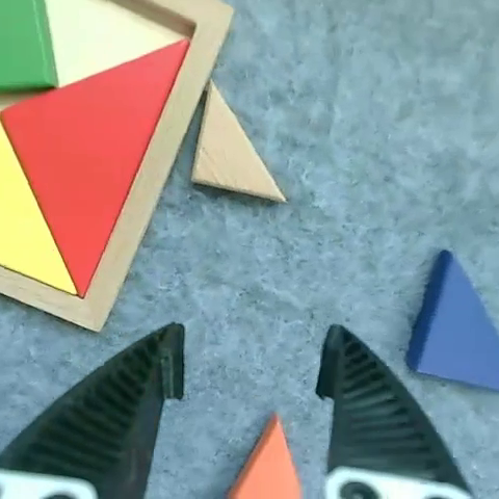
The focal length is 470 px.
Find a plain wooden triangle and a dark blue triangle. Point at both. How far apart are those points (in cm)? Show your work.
Plain wooden triangle: pixel (229, 159), depth ≈ 16.0 cm
Dark blue triangle: pixel (465, 333), depth ≈ 17.4 cm
Gap in the image plane ≈ 10.7 cm
Depth gap = 17.4 - 16.0 = 1.4 cm
Straight-line distance = sqrt(gap in the image plane^2 + depth gap^2) = sqrt(10.7^2 + 1.4^2) = 10.8 cm
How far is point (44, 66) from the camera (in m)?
0.152
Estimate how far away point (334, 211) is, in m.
0.173
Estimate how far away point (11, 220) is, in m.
0.159
